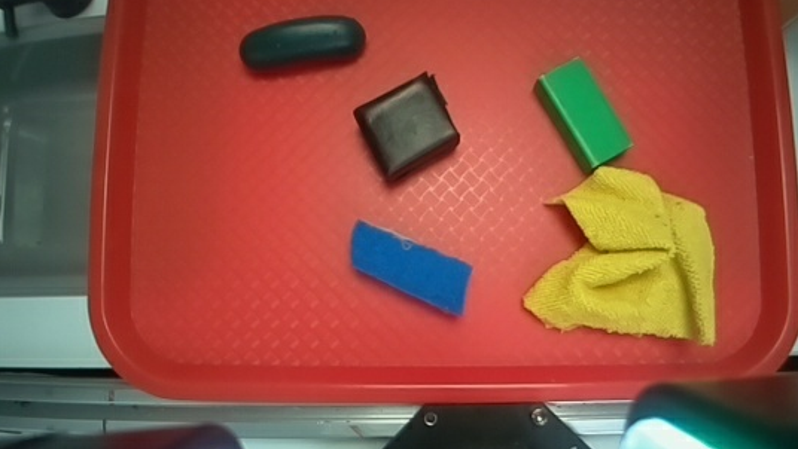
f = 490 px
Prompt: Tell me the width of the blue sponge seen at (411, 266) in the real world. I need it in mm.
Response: 27 mm.

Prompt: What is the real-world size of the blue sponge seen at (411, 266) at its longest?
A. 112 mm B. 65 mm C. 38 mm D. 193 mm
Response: B.

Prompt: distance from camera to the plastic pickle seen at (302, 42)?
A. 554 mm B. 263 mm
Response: B.

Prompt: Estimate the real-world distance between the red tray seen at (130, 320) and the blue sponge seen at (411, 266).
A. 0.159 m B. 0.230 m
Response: A.

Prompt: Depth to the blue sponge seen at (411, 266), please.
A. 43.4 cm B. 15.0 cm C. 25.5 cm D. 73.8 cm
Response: C.

